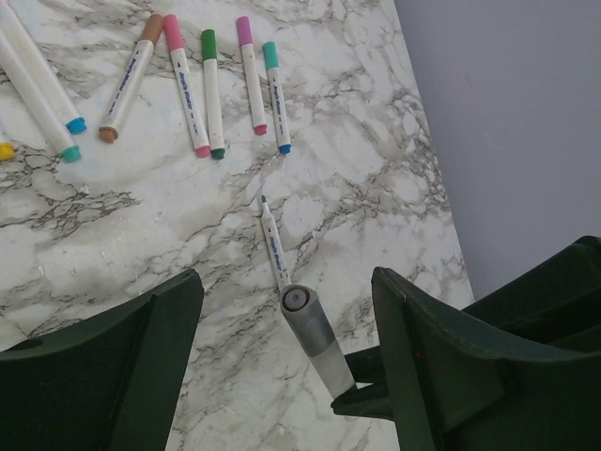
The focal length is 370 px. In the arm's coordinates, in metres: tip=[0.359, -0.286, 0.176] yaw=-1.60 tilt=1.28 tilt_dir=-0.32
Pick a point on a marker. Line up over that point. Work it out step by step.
Marker: at (114, 121)
Where the gripper would land: (134, 303)
Offset right in the image: about -0.035 m
Offset up in the image: about 0.123 m
Image right, in the arm's axes = (cos(yaw), sin(yaw)) = (cos(-1.60), sin(-1.60)) = (-0.029, -1.000)
Image up, in the arm's axes = (-sin(yaw), cos(yaw)) = (1.000, -0.029)
Move = offset right * image right + offset up * image up = -0.035 * (-0.029, -1.000) + 0.123 * (1.000, -0.029) = (0.124, 0.031) m
New position = tip + move = (0.359, -0.286) + (0.124, 0.031) = (0.483, -0.255) m
Distance to move = sqrt(0.124^2 + 0.031^2) = 0.128 m
Lined up to begin with (within 0.02 m)? 0.128 >= 0.02, so no
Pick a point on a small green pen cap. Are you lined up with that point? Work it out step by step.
Small green pen cap: at (208, 37)
Where the gripper would land: (134, 303)
Offset right in the image: about 0.031 m
Offset up in the image: about 0.241 m
Image right, in the arm's axes = (cos(yaw), sin(yaw)) = (cos(-1.60), sin(-1.60)) = (-0.029, -1.000)
Image up, in the arm's axes = (-sin(yaw), cos(yaw)) = (1.000, -0.029)
Move = offset right * image right + offset up * image up = 0.031 * (-0.029, -1.000) + 0.241 * (1.000, -0.029) = (0.240, -0.038) m
New position = tip + move = (0.359, -0.286) + (0.240, -0.038) = (0.599, -0.324) m
Distance to move = sqrt(0.240^2 + (-0.038)^2) = 0.243 m
Lined up (within 0.02 m)? 0.243 >= 0.02, so no
